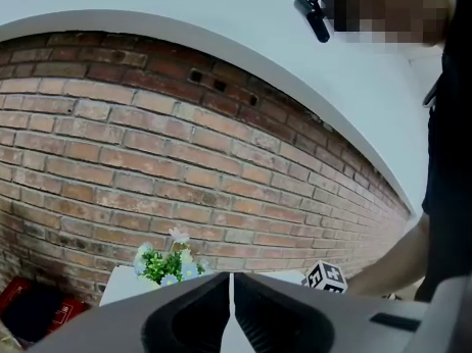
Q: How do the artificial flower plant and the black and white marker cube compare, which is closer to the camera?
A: the black and white marker cube
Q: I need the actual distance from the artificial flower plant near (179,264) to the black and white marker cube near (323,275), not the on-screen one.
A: 32.0 centimeters
